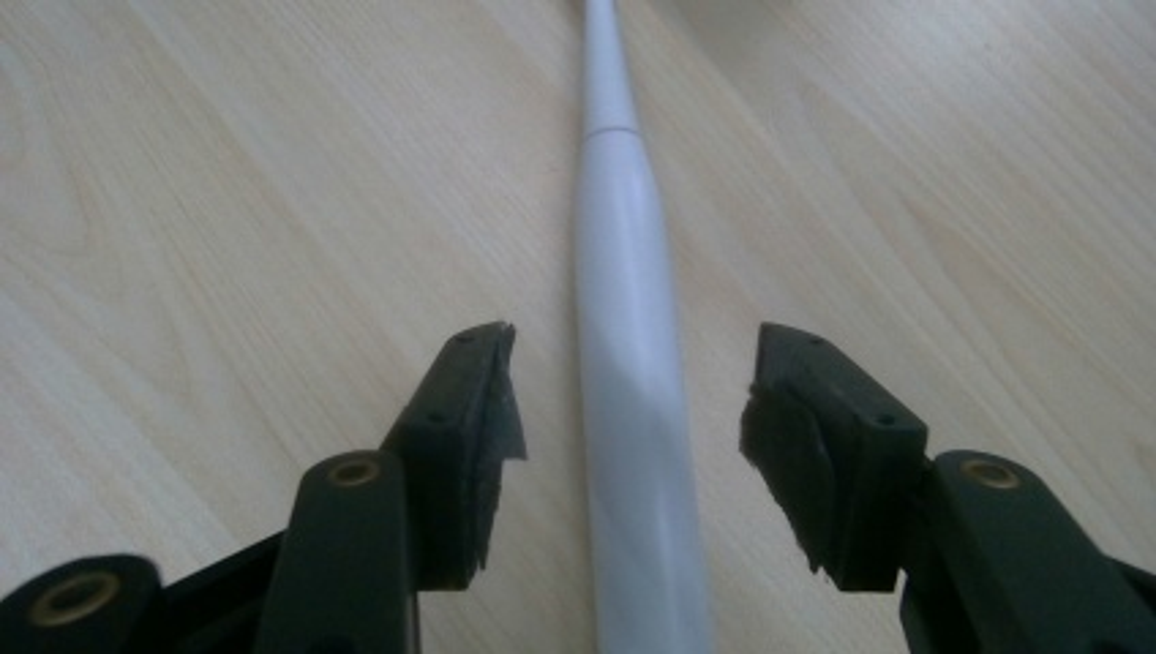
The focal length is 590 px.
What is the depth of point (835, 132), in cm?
18.7
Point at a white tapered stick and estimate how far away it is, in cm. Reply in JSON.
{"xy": [644, 513], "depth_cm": 13.5}
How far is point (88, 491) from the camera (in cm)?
13.8
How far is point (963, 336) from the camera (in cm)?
17.6
